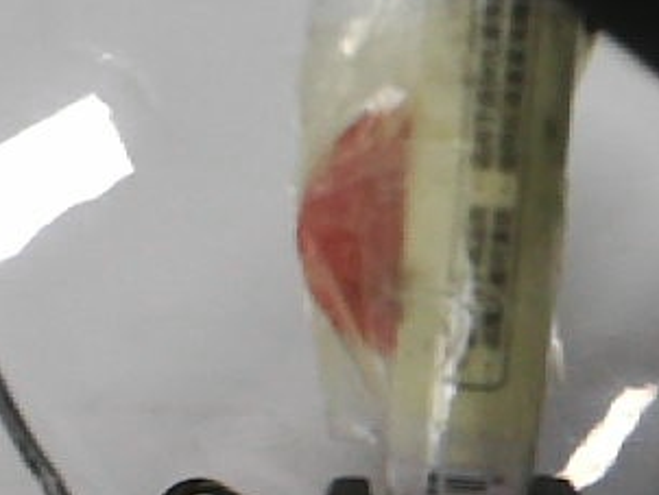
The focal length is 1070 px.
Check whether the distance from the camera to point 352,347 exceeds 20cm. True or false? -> false
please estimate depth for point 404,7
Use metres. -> That's 0.127m.
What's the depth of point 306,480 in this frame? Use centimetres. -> Its depth is about 19.5cm.
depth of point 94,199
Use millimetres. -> Around 211mm.
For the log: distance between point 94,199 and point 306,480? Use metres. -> Roughly 0.067m in a straight line.
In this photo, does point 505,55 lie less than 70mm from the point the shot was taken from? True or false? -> false
